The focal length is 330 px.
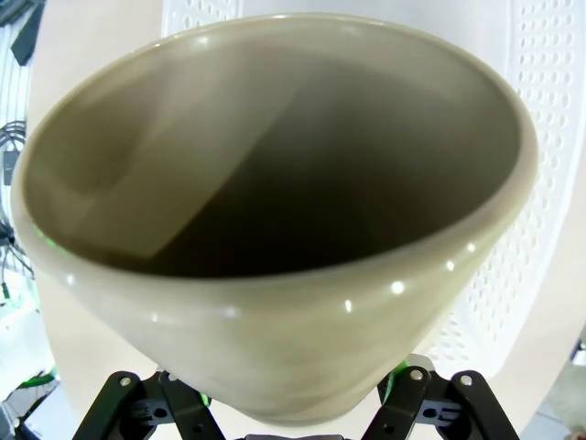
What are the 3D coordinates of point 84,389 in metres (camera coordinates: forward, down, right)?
(0.335, 0.205, -0.272)

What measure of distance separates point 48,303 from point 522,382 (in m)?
0.525

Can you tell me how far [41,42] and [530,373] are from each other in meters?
0.594

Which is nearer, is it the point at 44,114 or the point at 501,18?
the point at 501,18

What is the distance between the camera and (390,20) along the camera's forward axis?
0.191m

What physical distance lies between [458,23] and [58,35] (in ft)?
1.130

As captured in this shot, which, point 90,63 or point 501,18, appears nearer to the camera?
point 501,18

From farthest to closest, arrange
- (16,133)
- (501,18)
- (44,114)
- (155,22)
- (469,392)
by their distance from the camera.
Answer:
(16,133) → (44,114) → (155,22) → (501,18) → (469,392)

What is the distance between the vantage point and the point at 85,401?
34.3 centimetres

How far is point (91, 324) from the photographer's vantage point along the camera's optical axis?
29.6cm

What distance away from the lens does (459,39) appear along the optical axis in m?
0.188

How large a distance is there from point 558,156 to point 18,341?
70.9cm

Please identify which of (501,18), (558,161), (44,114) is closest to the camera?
(558,161)

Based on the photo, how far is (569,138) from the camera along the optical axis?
126 millimetres

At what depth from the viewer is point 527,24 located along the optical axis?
17.2 centimetres

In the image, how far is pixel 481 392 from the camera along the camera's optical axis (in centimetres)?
8.0

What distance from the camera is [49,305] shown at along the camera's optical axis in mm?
301

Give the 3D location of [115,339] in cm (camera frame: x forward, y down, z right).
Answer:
(29.7, 11.3, -18.5)

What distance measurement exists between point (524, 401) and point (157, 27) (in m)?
0.500

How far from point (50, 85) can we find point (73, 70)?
0.110 ft

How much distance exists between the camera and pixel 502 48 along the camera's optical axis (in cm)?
18.3

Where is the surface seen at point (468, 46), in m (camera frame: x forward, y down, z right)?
(0.188, -0.132, 0.124)

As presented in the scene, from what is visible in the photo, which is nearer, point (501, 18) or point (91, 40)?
point (501, 18)
